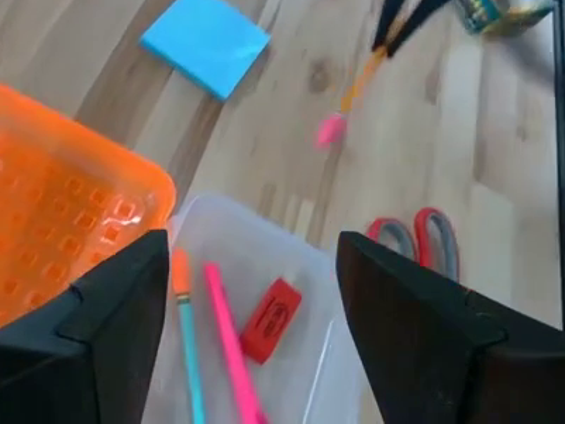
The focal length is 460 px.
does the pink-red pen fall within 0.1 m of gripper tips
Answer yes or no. no
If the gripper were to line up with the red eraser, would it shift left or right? Going by the photo, right.
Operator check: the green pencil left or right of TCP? The green pencil? left.
